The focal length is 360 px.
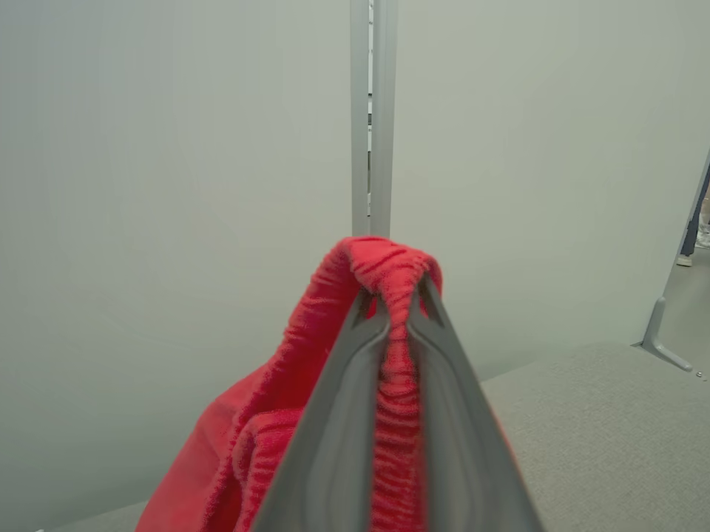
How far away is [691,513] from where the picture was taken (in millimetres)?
357

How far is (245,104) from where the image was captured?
524 millimetres

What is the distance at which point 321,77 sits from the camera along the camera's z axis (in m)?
0.55

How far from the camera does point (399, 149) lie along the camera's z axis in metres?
0.63

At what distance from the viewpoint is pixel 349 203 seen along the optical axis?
24.91 inches

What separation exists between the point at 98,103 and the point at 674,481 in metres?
0.85

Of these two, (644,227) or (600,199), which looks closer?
(600,199)

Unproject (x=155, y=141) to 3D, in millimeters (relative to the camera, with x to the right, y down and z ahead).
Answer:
(-271, -170, 501)

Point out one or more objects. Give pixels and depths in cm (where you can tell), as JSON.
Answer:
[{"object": "pale wall panel", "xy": [129, 184], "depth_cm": 50.9}, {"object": "red garment", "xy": [262, 414]}]

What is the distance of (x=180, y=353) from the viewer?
2.045 feet

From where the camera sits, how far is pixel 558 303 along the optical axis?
36.60 inches

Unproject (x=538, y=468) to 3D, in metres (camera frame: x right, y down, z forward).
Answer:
(0.221, 0.246, 0.421)

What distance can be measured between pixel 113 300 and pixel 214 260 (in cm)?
15.3

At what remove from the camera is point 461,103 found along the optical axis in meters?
0.64

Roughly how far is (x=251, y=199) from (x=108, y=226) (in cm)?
19.7

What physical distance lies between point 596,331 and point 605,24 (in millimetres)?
815

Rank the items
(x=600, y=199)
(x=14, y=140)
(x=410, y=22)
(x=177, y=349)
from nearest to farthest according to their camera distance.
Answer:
(x=14, y=140) → (x=410, y=22) → (x=177, y=349) → (x=600, y=199)

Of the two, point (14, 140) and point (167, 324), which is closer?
point (14, 140)
